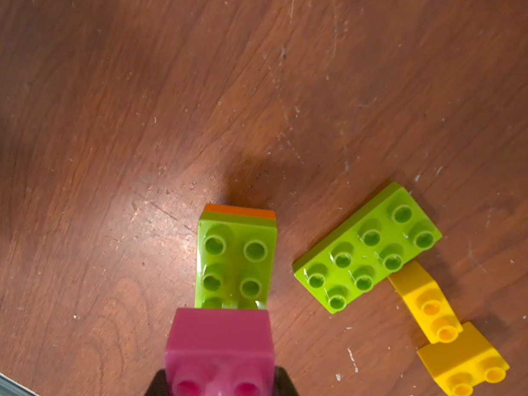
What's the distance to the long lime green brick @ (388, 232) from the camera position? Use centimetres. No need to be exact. 14
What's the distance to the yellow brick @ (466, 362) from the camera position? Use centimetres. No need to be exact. 15
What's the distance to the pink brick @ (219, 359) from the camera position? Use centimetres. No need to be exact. 8
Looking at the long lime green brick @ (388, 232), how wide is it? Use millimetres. 34
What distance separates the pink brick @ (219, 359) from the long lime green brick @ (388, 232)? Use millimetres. 102
